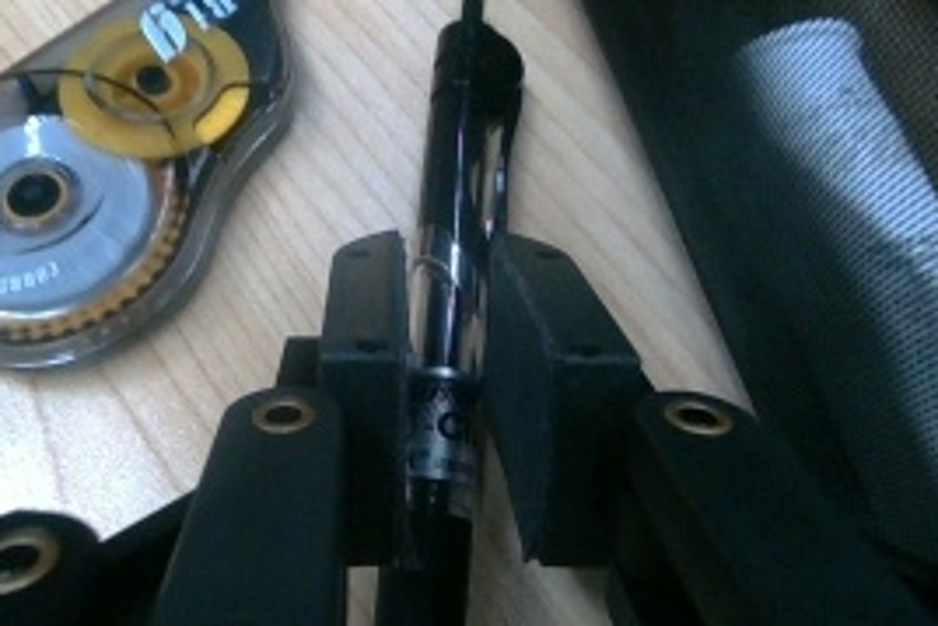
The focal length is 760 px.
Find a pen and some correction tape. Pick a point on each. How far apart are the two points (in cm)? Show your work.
Pen: at (477, 68), depth ≈ 11.6 cm
Correction tape: at (54, 187), depth ≈ 11.5 cm
Difference in the image plane ≈ 6.7 cm
Depth difference = 11.6 - 11.5 = 0.1 cm
Total distance = √(difference in the image plane² + depth difference²) = √(6.7² + 0.1²) = 6.7 cm
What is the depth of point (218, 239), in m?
0.127
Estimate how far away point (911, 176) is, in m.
0.106
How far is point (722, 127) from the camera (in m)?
0.121
